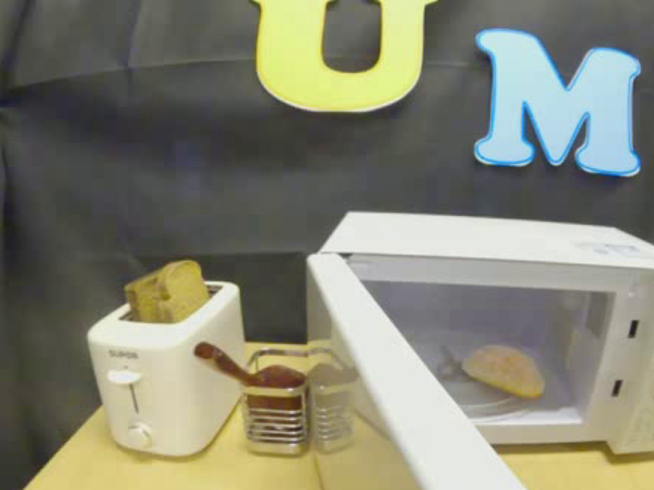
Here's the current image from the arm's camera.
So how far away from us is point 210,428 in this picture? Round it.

54 centimetres

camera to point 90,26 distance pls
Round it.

77 centimetres

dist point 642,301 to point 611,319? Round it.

4 centimetres

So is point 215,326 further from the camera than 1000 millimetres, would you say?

no

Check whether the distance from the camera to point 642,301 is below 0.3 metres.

no

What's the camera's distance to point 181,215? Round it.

83 centimetres

